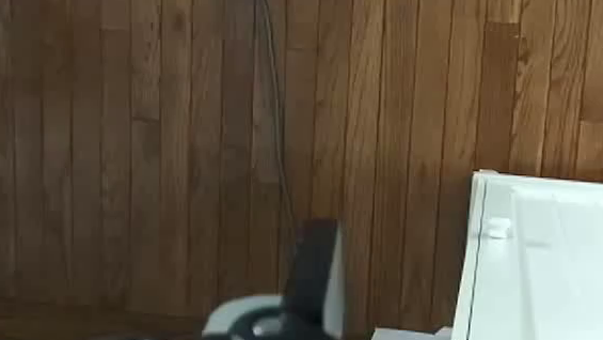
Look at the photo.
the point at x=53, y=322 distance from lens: 1.67 metres
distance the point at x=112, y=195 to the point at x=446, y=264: 0.67 metres
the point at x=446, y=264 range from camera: 1.45 metres
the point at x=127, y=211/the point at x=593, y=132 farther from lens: the point at x=127, y=211
